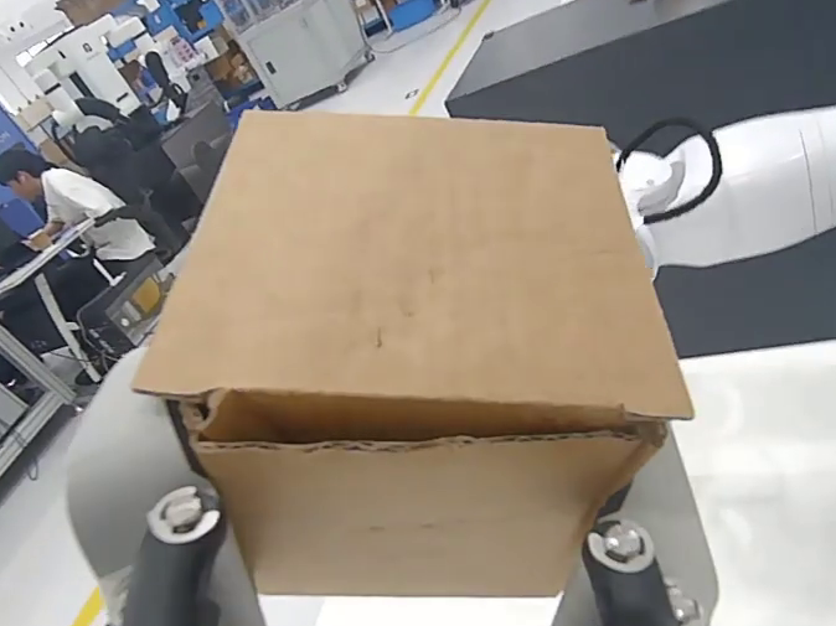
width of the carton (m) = 0.084
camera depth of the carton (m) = 0.098
